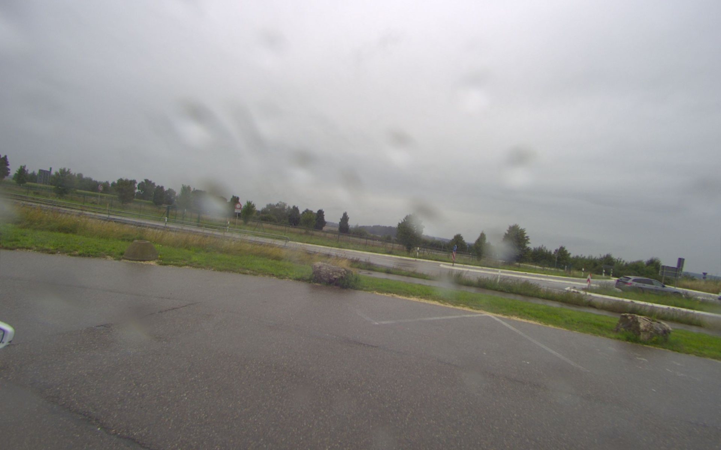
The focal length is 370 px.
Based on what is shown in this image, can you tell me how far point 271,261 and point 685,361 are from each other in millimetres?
9686

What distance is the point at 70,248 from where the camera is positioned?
8689mm

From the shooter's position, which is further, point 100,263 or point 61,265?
point 100,263

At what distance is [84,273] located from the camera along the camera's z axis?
6.74 metres

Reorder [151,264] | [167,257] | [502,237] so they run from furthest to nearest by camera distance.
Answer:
[502,237]
[167,257]
[151,264]

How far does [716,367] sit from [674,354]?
0.62 m

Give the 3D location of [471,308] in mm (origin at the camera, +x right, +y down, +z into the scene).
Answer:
(2465, 1587, 8367)

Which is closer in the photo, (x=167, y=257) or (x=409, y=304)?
(x=409, y=304)

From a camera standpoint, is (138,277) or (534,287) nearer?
(138,277)

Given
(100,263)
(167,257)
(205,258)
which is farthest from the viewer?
(205,258)

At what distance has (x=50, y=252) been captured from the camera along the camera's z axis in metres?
8.16

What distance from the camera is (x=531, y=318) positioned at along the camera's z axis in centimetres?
802

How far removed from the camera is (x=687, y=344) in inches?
294

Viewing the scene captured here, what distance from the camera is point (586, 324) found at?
8.15m

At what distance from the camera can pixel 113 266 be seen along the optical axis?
7746 millimetres

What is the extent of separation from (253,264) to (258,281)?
223 cm

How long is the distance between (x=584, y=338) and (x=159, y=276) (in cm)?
815

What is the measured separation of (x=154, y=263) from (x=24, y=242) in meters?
2.82

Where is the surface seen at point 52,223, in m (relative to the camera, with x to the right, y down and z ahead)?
(-8.75, -0.32, 10.47)

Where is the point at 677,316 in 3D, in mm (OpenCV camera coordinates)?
(15381, 3828, 18059)

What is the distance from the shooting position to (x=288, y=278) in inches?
355

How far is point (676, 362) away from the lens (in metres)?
5.84

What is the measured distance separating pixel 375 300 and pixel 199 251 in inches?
246
